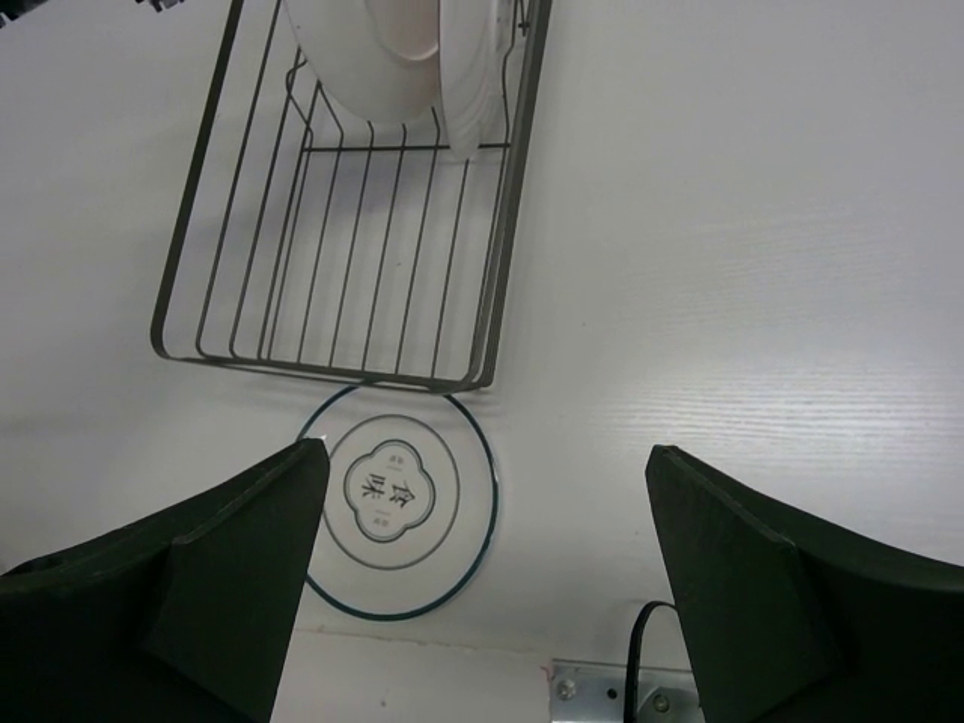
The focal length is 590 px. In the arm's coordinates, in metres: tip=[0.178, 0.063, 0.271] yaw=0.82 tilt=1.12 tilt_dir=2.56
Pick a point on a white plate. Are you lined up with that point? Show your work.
White plate: at (369, 51)
Going straight down, the gripper lands at: (616, 490)
Error right in the picture ≈ -0.103 m
Error up in the picture ≈ 0.238 m
Picture right, in the arm's axes = (cos(yaw), sin(yaw)) = (cos(0.82), sin(0.82)) = (0.682, 0.731)
Picture up, in the arm's axes = (-sin(yaw), cos(yaw)) = (-0.731, 0.682)
Move = error right · picture right + error up · picture up = -0.103 · (0.682, 0.731) + 0.238 · (-0.731, 0.682) = (-0.244, 0.087) m
Goal = tip + move = (0.178, 0.063) + (-0.244, 0.087) = (-0.066, 0.150) m
Distance to move = √((-0.244)² + 0.087²) = 0.259 m
Lined up (within 0.02 m)? 0.259 ≥ 0.02, so no
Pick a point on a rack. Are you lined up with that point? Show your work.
Rack: at (339, 252)
Going straight down, the gripper lands at: (616, 490)
Error right in the picture ≈ -0.226 m
Error up in the picture ≈ 0.207 m
Picture right, in the arm's axes = (cos(yaw), sin(yaw)) = (cos(0.82), sin(0.82)) = (0.682, 0.731)
Picture up, in the arm's axes = (-sin(yaw), cos(yaw)) = (-0.731, 0.682)
Move = error right · picture right + error up · picture up = -0.226 · (0.682, 0.731) + 0.207 · (-0.731, 0.682) = (-0.305, -0.024) m
Goal = tip + move = (0.178, 0.063) + (-0.305, -0.024) = (-0.127, 0.039) m
Distance to move = √((-0.305)² + (-0.024)²) = 0.306 m
Lined up (within 0.02 m)? 0.306 ≥ 0.02, so no
